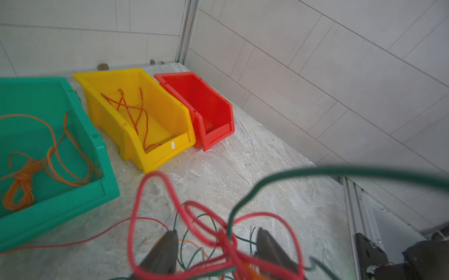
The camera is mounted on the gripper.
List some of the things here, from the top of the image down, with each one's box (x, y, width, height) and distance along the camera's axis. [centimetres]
- yellow plastic bin: [73, 68, 123, 105]; 32.7 cm
- red plastic bin: [154, 72, 81, 79]; 40.3 cm

